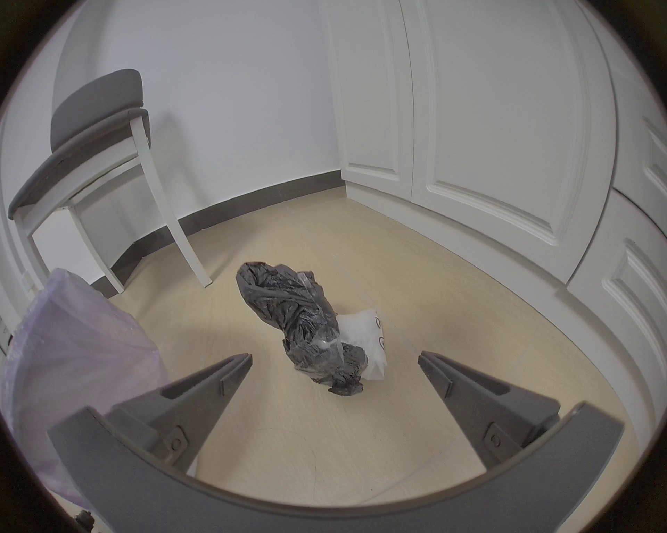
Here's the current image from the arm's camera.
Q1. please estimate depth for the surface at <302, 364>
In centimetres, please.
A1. Maybe 15.0 centimetres.

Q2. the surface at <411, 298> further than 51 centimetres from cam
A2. No

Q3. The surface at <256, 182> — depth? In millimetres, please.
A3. The surface at <256, 182> sits about 767 millimetres away.

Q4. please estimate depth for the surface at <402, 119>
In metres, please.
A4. It's about 0.345 metres away.

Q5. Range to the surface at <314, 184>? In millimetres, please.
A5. Close to 897 millimetres.

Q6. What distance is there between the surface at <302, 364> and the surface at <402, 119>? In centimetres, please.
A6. 52.8 centimetres or so.

